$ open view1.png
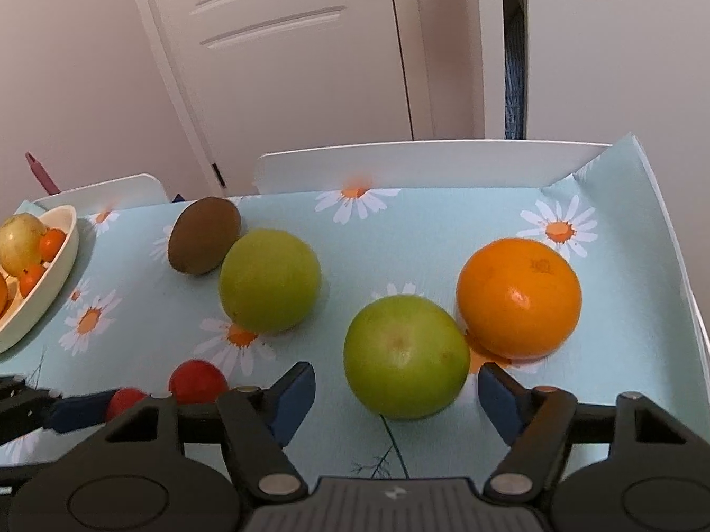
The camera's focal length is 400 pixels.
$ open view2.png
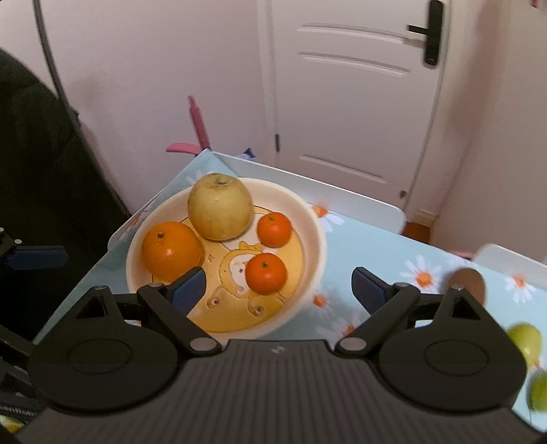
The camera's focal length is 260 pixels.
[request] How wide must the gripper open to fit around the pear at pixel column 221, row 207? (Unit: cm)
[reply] 6.7 centimeters.
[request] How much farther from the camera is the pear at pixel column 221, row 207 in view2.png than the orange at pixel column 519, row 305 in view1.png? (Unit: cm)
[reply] 8.2 centimeters.
